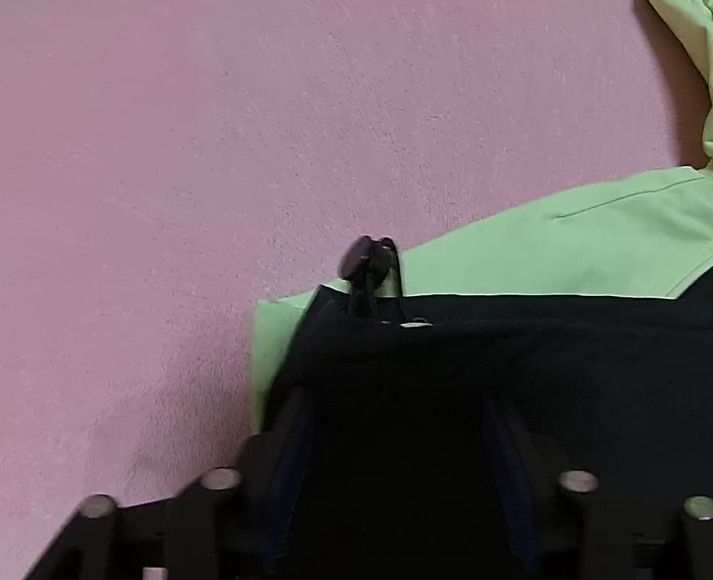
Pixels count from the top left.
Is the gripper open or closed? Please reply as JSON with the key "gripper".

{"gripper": "open"}

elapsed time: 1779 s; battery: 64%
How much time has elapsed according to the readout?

The elapsed time is 1779 s.

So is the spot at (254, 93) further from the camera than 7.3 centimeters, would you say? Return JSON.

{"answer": true}

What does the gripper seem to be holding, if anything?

Nothing that can be seen

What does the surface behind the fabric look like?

It is a plain, dusty pink surface with a slightly rough texture.

